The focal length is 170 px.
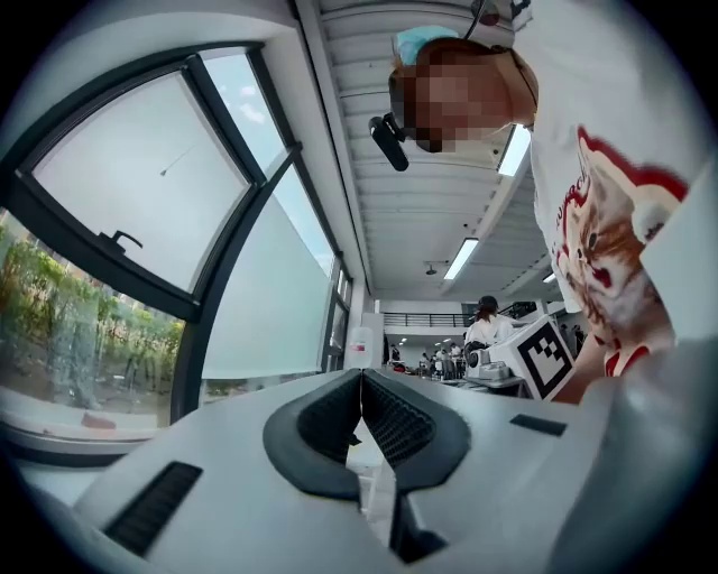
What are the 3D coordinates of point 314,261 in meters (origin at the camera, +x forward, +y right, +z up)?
(1.943, -0.535, 0.275)

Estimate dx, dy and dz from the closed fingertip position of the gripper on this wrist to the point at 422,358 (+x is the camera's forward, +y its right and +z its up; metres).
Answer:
(4.659, 1.905, -2.201)

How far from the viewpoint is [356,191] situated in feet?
6.16

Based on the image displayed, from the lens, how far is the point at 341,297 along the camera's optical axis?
305.5 centimetres

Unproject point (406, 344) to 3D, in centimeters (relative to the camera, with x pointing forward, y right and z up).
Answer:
(489.4, 142.4, -183.1)

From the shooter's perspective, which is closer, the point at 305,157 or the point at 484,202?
the point at 305,157

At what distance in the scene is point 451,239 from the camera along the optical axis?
2.63 metres

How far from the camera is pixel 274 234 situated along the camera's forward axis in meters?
1.19

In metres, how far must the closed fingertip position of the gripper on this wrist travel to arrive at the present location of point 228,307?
1.01

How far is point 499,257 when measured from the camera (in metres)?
2.75

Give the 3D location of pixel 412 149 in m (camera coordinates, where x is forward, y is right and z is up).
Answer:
(1.454, 0.550, 1.428)

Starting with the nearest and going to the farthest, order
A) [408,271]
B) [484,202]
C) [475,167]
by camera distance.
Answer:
[475,167] → [484,202] → [408,271]

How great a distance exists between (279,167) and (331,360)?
2590 millimetres

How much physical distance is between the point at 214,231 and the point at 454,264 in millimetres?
3077

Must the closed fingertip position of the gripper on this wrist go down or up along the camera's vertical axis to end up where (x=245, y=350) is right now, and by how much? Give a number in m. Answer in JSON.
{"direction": "down", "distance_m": 0.358}

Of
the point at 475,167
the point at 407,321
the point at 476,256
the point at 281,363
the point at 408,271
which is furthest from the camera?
the point at 407,321

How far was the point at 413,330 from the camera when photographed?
174.89 inches

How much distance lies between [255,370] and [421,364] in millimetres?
4933

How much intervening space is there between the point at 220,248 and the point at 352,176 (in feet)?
5.04

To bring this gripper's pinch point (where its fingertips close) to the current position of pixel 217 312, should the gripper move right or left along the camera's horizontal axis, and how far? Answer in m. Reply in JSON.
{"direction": "left", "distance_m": 0.673}

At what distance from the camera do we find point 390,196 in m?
2.06

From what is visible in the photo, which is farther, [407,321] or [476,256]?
[407,321]

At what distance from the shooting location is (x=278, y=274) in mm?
1277

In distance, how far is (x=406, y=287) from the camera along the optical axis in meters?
4.52

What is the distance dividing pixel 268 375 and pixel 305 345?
616 mm

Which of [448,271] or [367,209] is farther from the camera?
[448,271]

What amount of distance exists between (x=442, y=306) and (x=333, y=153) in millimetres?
4659
